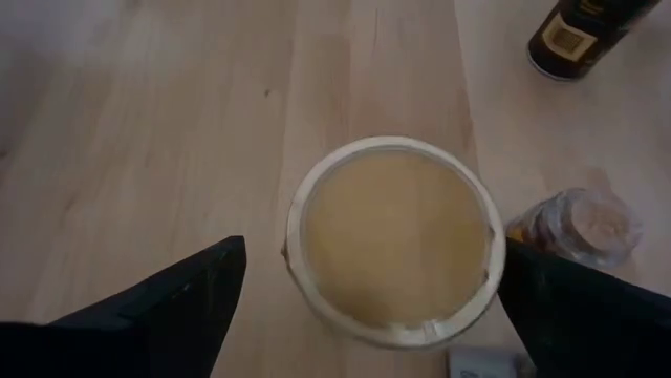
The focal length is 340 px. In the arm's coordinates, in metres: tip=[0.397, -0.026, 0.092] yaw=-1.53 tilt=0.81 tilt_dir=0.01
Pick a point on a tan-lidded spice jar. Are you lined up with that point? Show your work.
Tan-lidded spice jar: at (393, 242)
Going straight down, the gripper lands at: (369, 252)
Offset right in the picture ~ 0.004 m
Offset up in the picture ~ -0.003 m
Picture right, in the arm's axes = (cos(yaw), sin(yaw)) = (cos(-1.53), sin(-1.53)) = (0.041, -0.999)
Picture up, in the arm's axes = (-sin(yaw), cos(yaw)) = (0.999, 0.041)
Move = offset right * picture right + offset up * picture up = 0.004 * (0.041, -0.999) + (-0.003) * (0.999, 0.041) = (-0.003, -0.004) m
New position = tip + move = (0.397, -0.026) + (-0.003, -0.004) = (0.394, -0.030) m
Length of the move = sqrt((-0.003)**2 + (-0.004)**2) = 0.005 m
Lined up (within 0.02 m)? 0.005 < 0.02, so yes
